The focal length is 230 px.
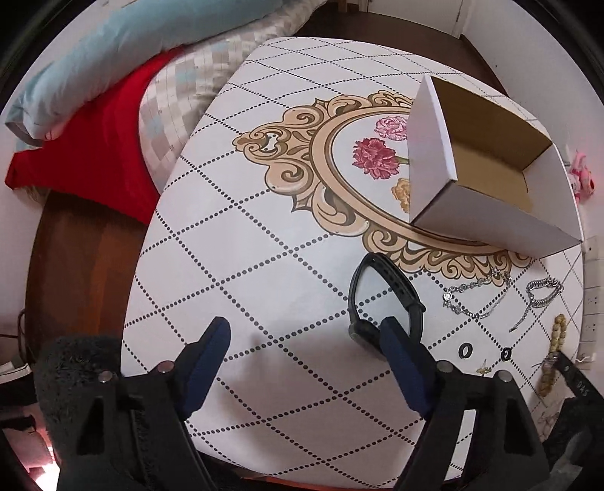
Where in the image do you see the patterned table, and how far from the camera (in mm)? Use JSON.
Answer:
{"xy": [264, 264], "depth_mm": 169}

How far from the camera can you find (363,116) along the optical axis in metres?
0.197

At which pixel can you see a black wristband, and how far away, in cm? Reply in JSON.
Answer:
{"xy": [385, 298], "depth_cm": 15.8}

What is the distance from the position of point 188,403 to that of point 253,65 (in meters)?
0.357

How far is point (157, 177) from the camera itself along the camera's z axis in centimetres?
26.2

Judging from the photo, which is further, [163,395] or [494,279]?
[494,279]

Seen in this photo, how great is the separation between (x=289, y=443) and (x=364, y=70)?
0.400 metres

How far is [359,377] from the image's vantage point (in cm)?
14.6

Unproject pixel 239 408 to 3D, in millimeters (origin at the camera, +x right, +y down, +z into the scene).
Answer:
(-49, 115, 144)

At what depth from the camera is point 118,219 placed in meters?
0.708

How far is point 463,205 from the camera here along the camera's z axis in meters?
0.119

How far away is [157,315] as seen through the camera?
16.3cm

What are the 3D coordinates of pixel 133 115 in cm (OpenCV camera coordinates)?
(-22.1, -18.2, 19.5)

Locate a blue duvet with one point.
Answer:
(132, 49)

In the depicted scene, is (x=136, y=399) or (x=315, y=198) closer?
(x=136, y=399)

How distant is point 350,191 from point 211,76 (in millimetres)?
268

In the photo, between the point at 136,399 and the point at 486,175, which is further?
the point at 486,175

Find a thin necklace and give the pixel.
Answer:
[476,298]

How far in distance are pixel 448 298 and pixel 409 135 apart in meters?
0.148

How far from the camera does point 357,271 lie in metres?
0.161

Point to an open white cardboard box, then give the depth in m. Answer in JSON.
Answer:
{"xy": [491, 166], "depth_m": 0.175}

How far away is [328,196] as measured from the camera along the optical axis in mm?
178
